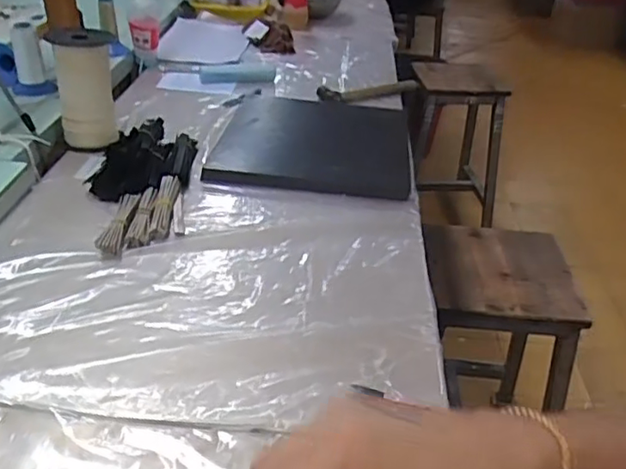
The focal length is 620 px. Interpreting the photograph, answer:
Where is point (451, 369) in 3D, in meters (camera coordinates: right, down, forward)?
(0.327, 0.321, 1.458)

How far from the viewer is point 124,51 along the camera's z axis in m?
1.206

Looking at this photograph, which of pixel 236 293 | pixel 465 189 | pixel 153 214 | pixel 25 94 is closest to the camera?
pixel 236 293

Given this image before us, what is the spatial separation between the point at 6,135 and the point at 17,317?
1.154 ft

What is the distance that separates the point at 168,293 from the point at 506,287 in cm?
64.3

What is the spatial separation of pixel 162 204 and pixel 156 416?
319 millimetres

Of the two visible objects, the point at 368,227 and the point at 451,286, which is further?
the point at 451,286

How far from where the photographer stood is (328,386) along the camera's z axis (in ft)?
1.846

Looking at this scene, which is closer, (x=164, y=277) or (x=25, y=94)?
(x=164, y=277)

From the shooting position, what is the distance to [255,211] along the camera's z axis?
31.95 inches

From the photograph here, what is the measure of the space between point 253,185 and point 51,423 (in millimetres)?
436

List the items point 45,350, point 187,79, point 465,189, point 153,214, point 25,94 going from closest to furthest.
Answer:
point 45,350 → point 153,214 → point 25,94 → point 187,79 → point 465,189

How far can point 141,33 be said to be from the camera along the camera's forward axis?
1.192 meters

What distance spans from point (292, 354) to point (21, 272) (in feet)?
1.030

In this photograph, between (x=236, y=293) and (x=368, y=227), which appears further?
(x=368, y=227)

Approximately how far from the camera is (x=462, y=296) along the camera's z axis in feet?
3.370

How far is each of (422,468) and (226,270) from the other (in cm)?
46.3

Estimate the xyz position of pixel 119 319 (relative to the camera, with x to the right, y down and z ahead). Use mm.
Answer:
(-195, 86, 620)

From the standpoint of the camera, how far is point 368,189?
0.868m

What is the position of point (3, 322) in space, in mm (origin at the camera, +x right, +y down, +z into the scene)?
(-302, 86, 602)

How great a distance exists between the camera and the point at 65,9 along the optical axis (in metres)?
0.971

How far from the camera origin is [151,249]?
72.7 cm

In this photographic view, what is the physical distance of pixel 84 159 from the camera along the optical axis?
2.993 feet
